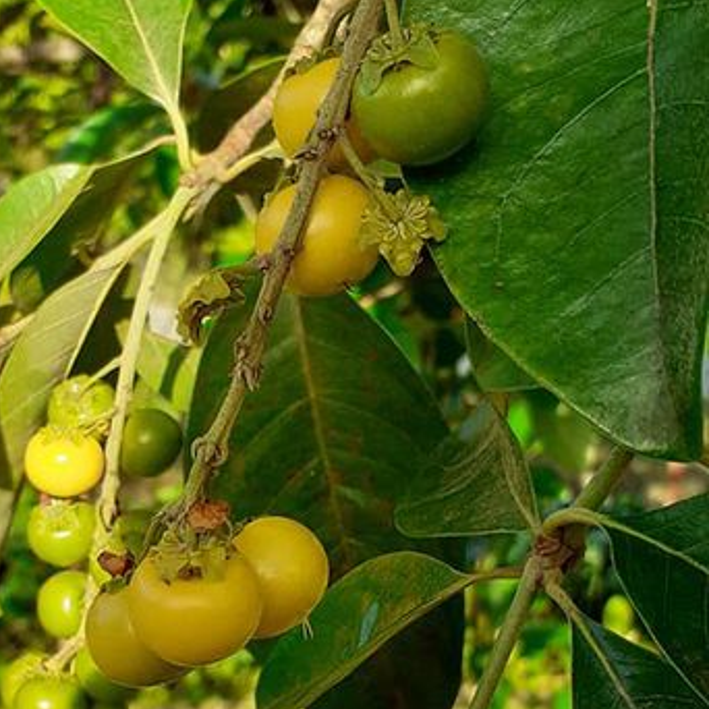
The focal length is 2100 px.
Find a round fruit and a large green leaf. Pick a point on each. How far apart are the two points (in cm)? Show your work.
Round fruit: pixel (426, 104), depth ≈ 29.5 cm
Large green leaf: pixel (338, 479), depth ≈ 43.2 cm
Difference in the image plane ≈ 6.6 cm
Depth difference = 43.2 - 29.5 = 13.7 cm
Distance = √(difference in the image plane² + depth difference²) = √(6.6² + 13.7²) = 15.2 cm
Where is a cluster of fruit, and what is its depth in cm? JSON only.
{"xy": [71, 546], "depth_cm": 41.2}
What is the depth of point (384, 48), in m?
0.301
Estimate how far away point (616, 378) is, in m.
0.289
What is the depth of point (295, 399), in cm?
44.3
